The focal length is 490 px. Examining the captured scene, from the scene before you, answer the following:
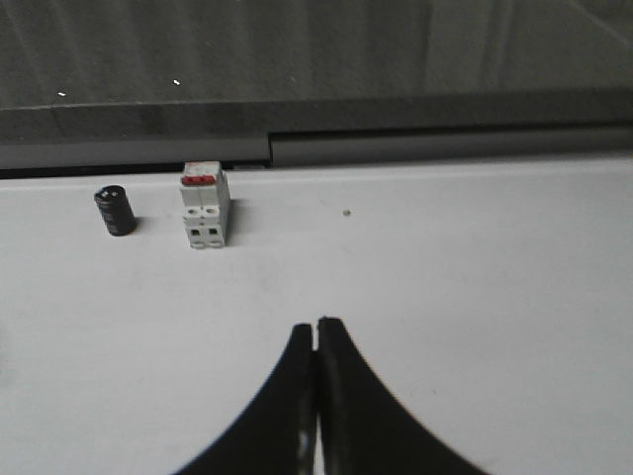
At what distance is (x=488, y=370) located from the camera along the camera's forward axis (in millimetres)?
385

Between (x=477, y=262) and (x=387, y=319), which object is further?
(x=477, y=262)

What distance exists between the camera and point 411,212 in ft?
1.750

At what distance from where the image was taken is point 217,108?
0.531 metres

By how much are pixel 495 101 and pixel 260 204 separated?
28.1cm

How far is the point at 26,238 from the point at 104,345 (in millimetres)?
187

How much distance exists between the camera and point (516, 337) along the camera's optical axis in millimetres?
407

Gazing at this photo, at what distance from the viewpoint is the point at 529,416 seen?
356 millimetres

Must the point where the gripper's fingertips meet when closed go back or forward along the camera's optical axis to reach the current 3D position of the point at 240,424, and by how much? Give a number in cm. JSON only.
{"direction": "back", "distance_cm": 4.3}

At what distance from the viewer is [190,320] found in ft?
1.406

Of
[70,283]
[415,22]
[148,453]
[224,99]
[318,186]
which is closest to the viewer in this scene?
[148,453]

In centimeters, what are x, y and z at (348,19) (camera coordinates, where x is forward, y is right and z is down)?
(69.9, 5.0, -29.5)

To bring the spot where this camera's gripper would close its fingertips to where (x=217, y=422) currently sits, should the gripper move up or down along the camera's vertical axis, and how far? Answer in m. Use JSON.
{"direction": "down", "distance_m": 0.111}

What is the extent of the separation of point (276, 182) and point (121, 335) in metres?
0.247

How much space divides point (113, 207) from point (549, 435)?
0.426 m

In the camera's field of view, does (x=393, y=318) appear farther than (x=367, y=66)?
No

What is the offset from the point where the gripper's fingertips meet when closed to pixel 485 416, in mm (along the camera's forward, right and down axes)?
(240, 122, 106)

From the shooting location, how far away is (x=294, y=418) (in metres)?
0.075

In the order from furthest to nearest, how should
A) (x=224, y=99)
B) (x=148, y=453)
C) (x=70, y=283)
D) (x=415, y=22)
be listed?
(x=415, y=22), (x=224, y=99), (x=70, y=283), (x=148, y=453)

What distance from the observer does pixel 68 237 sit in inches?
20.25

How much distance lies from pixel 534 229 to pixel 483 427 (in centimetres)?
23.8

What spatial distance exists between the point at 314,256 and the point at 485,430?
0.705 ft

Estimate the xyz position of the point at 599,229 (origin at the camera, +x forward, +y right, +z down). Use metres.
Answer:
(0.507, 0.296, 0.003)

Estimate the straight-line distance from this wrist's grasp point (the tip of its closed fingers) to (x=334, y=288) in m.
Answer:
0.336

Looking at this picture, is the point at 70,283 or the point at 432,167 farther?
the point at 432,167

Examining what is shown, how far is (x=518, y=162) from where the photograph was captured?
0.597 m

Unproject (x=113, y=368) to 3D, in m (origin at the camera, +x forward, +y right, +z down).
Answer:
(0.392, -0.160, 0.114)
